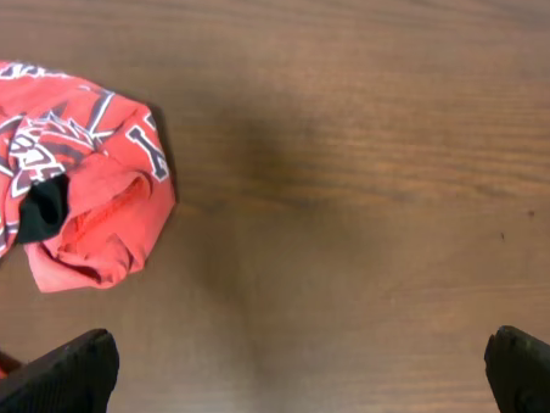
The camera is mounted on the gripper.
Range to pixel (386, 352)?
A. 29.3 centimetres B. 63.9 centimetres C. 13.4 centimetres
A.

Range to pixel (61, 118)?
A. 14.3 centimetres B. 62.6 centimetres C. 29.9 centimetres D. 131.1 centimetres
C.

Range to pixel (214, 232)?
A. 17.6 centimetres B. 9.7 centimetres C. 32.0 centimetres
C.

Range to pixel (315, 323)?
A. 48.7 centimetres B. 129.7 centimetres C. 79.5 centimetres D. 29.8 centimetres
D.

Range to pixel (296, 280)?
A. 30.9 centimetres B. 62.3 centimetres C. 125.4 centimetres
A.

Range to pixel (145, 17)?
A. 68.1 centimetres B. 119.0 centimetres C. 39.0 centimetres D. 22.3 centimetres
C.

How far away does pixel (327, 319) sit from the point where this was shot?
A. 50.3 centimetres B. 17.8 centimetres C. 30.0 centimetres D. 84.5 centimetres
C.

